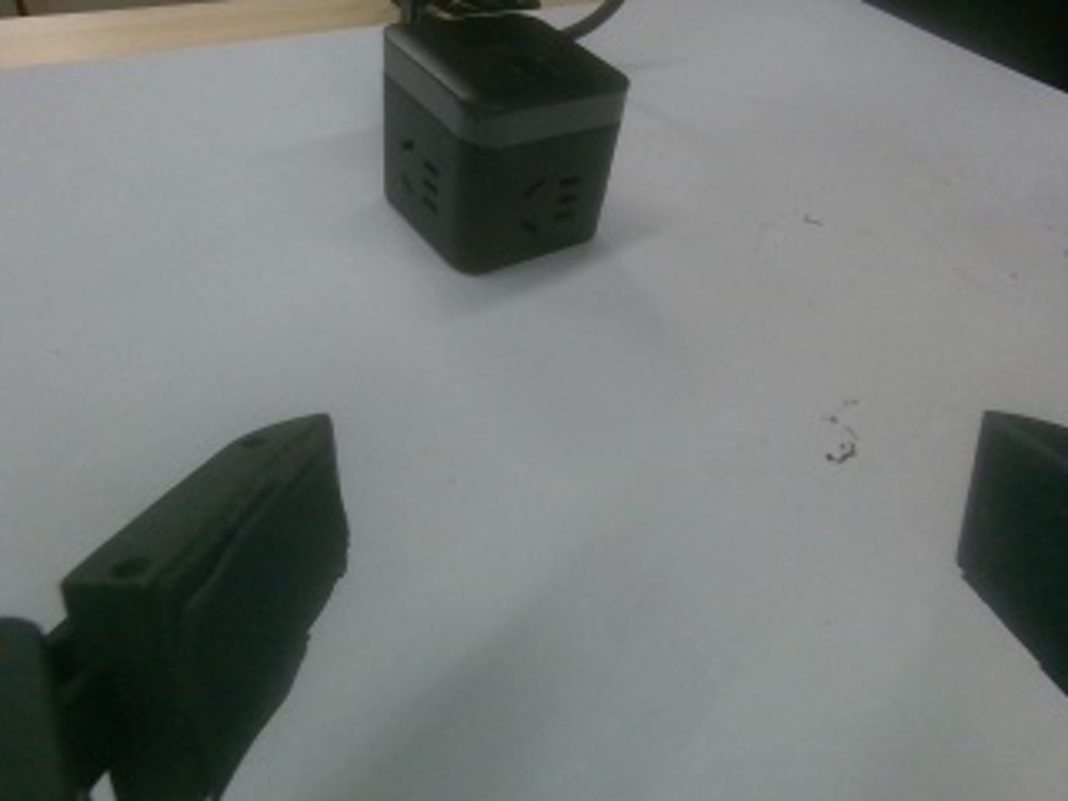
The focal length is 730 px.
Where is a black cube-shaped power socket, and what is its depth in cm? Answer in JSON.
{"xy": [502, 141], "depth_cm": 20.3}
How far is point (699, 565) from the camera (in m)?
0.173
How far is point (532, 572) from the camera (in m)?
0.164
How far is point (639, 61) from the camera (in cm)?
38.8
